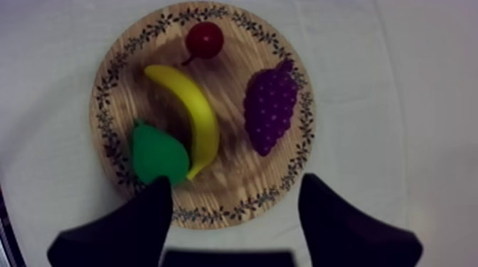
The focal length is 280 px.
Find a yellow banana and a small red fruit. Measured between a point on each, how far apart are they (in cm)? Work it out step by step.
Yellow banana: pixel (165, 75), depth ≈ 31.0 cm
Small red fruit: pixel (205, 38), depth ≈ 31.4 cm
Offset in the image plane ≈ 6.5 cm
Depth offset = 31.4 - 31.0 = 0.4 cm
Distance = √(offset in the image plane² + depth offset²) = √(6.5² + 0.4²) = 6.5 cm
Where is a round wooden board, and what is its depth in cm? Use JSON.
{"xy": [240, 187], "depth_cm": 36.4}
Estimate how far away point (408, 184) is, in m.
0.500
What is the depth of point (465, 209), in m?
0.390
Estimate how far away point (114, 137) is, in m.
0.307
